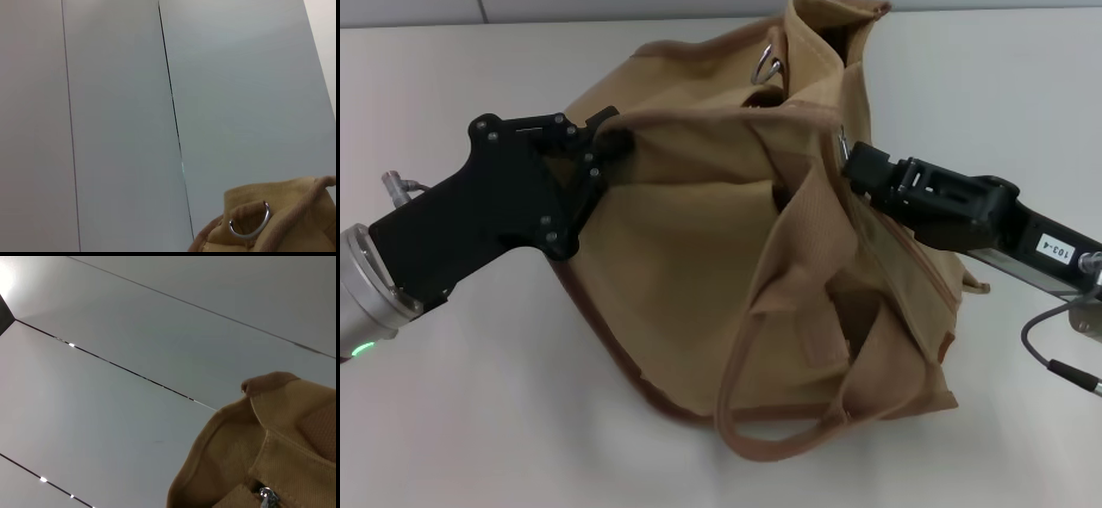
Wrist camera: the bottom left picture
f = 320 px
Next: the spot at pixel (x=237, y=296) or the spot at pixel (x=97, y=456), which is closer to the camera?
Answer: The spot at pixel (x=237, y=296) is the nearer one.
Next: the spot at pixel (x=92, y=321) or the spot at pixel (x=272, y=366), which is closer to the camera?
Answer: The spot at pixel (x=272, y=366) is the nearer one.
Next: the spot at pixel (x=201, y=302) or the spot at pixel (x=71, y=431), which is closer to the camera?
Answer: The spot at pixel (x=201, y=302) is the nearer one.
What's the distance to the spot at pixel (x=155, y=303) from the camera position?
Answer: Depth: 72.2 centimeters.
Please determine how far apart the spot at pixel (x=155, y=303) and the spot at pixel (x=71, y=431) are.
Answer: It comes to 43.2 centimeters.
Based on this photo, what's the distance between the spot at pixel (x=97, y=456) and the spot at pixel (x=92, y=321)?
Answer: I get 37.3 centimeters.
